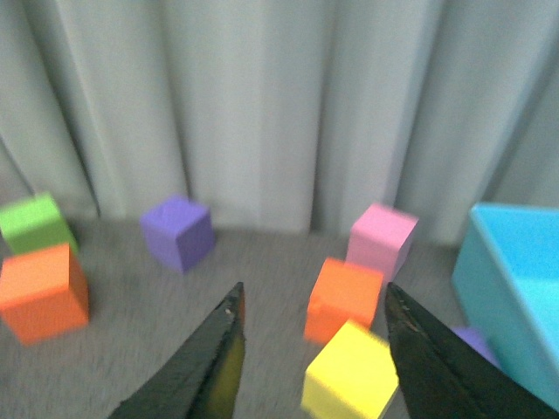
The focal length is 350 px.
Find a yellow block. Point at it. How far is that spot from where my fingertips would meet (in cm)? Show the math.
Where the fingertips would meet: at (307, 291), depth: about 10.0 cm
Yellow block: at (349, 378), depth: about 25.2 cm
Ahead = object depth - fingertip depth = 25.2 - 10.0 = 15.2 cm
Right of the fingertips: about 4.3 cm
Down from the fingertips: about 9.7 cm
Straight-line distance = sqrt(ahead^2 + right^2 + down^2) = sqrt(15.2^2 + 4.3^2 + 9.7^2) = 18.5 cm
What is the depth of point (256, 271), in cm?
42.1
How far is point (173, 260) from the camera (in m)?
0.412
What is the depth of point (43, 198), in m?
0.430
